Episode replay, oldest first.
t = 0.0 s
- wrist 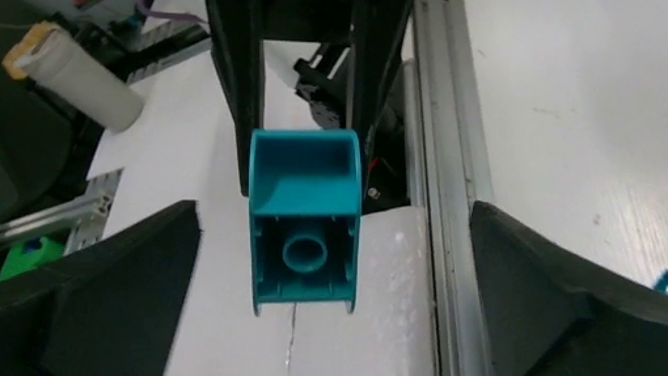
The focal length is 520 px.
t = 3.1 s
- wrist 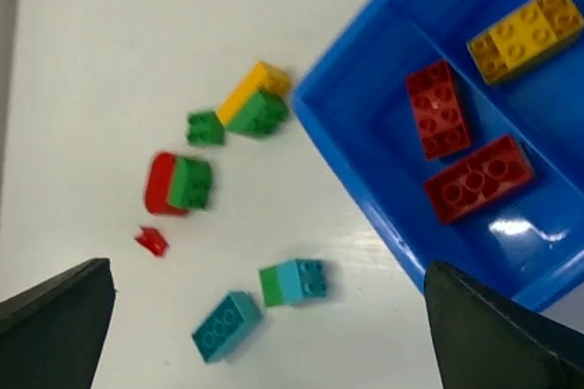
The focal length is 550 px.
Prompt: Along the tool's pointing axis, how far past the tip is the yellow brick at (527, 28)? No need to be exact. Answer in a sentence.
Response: The yellow brick at (527, 28) is 22 centimetres ahead.

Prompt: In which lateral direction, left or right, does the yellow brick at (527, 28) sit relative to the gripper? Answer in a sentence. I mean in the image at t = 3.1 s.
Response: For the yellow brick at (527, 28), it's right.

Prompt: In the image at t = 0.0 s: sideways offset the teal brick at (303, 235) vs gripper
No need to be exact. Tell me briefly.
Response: 1 centimetre to the left, approximately.

